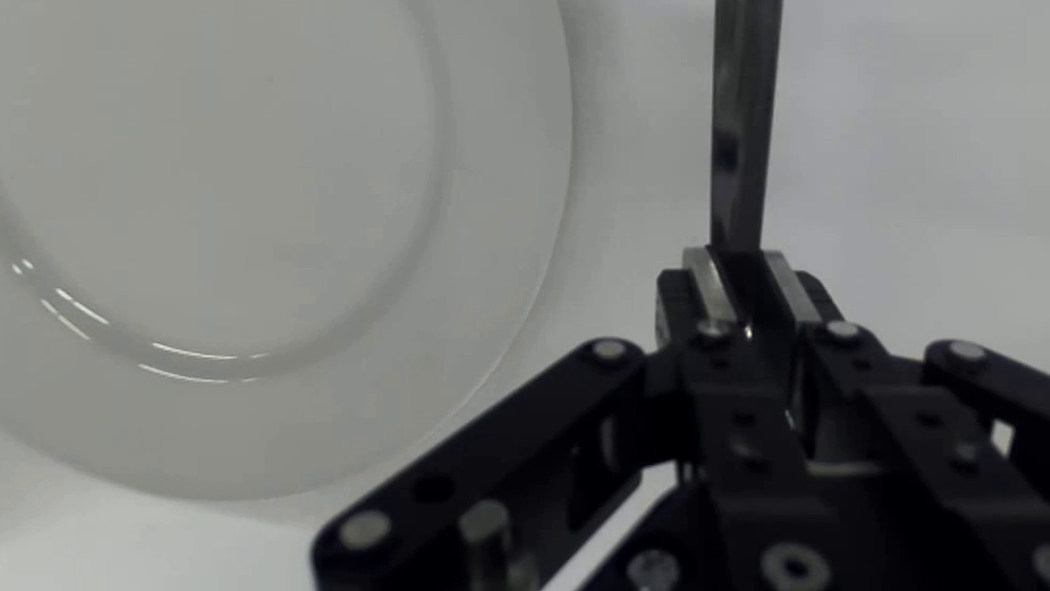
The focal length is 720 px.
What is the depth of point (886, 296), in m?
0.223
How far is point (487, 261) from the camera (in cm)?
22.0
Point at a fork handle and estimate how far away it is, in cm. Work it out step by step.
Pixel: (748, 19)
Edges: (714, 39), (779, 42)
Size in pixels = √((779 - 714)² + (42 - 39)²) = 65 px
Real size ≈ 1.4 cm
Distance from the camera = focal length · real size / size in pixels = 720 · 1.4 / 65 = 15.5 cm
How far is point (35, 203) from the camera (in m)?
0.252
